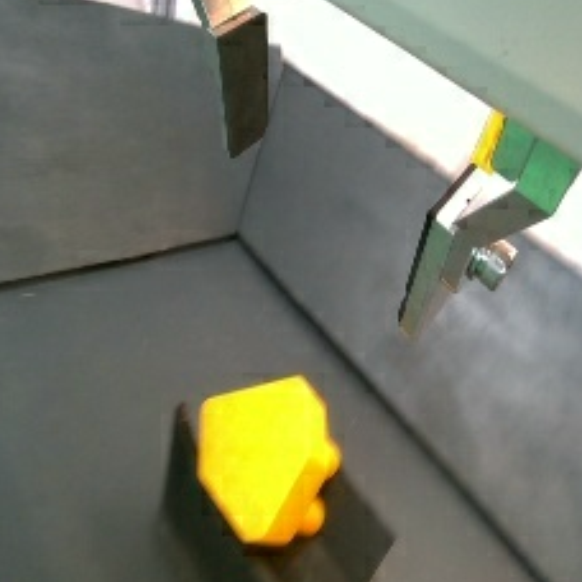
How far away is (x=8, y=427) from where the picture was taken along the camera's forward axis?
0.901 ft

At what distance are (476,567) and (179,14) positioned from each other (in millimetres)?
931

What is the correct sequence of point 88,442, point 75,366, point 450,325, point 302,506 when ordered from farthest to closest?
point 450,325 > point 75,366 > point 88,442 > point 302,506

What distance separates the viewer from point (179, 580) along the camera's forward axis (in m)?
0.247

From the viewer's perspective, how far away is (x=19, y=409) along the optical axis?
0.285 metres

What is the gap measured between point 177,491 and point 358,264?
283 millimetres

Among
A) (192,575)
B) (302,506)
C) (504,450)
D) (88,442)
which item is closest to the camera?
(302,506)

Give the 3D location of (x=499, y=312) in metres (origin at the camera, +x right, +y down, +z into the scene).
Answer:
(0.211, 0.016, 0.400)

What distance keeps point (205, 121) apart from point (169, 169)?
7.3cm

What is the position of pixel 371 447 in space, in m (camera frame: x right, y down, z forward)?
(0.075, 0.109, 0.368)

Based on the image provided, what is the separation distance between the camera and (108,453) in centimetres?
28.5

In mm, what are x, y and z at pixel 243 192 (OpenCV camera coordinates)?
(-63, -98, 535)

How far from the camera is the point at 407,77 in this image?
57.3cm

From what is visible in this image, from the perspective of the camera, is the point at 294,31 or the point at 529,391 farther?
the point at 294,31

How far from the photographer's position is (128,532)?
10.05 inches

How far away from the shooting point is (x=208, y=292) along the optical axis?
440 millimetres

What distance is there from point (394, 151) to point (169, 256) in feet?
0.947

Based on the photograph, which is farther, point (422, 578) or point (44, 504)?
point (422, 578)

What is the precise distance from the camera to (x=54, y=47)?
1.269 ft

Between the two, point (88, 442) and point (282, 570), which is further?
point (88, 442)

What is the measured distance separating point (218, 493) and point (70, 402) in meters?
0.159

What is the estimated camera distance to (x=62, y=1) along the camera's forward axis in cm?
39.4

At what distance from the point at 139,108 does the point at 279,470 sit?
36.2 centimetres
